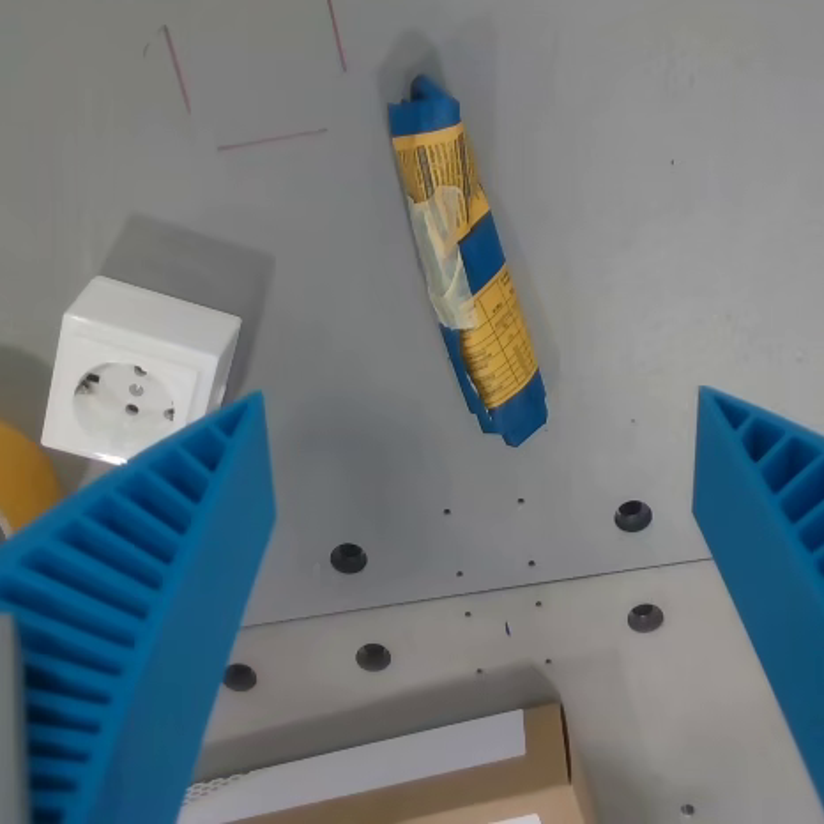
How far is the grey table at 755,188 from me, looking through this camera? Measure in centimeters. 44.8 cm
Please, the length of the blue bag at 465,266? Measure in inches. 6.1 in
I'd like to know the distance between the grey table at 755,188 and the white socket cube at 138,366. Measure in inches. 10.6 in
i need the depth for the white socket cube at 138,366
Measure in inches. 17.8 in
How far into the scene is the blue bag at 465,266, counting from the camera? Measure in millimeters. 429 mm
